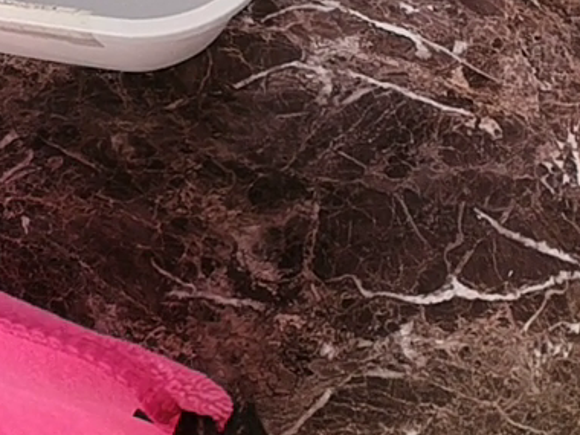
Question: depth from camera for point column 541, row 151
Tell me briefly.
Answer: Maybe 31.3cm.

Question: How distant is point column 354, row 400 from point column 133, row 69? Tell me briefly.
Answer: I get 20.8cm.

Question: Q: distance between point column 122, row 133 and point column 521, row 422? Tell me briefly.
Answer: Around 27.9cm, point to point.

Question: What distance is point column 521, row 422 from the camera at? Tell me briefly.
Answer: I'd say 27.2cm.

Question: camera to point column 455, row 344 distance pls
Tell me briefly.
Answer: Its depth is about 27.5cm.

Question: Need depth of point column 354, row 400 from the camera. Tell me briefly.
Answer: Close to 25.8cm.

Question: So how far away from us is point column 122, row 133 in this picture? Tell me briefly.
Answer: 26.5cm, roughly.

Question: So how far away from us is point column 133, row 69 in this picture? Tell me briefly.
Answer: The camera is 25.9cm from point column 133, row 69.

